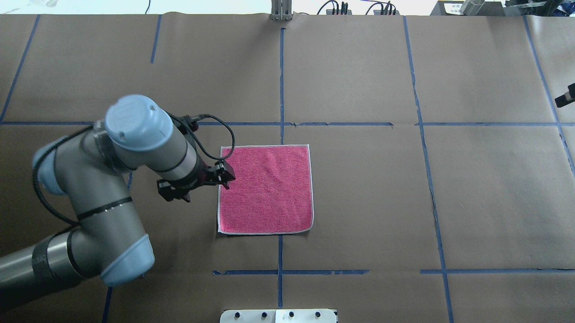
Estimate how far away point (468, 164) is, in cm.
85.9
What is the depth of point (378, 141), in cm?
88.6
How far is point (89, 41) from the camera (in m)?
0.987
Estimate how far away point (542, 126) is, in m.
0.899
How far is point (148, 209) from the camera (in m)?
0.807
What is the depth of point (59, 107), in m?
0.906
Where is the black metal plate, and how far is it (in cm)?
(442, 8), 110.7 cm
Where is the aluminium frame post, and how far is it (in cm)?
(281, 10), 99.1 cm
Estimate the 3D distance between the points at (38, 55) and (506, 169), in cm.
141.9
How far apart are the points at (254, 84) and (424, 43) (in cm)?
55.7
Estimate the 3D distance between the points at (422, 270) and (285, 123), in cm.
51.9
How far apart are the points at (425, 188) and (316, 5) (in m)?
0.799
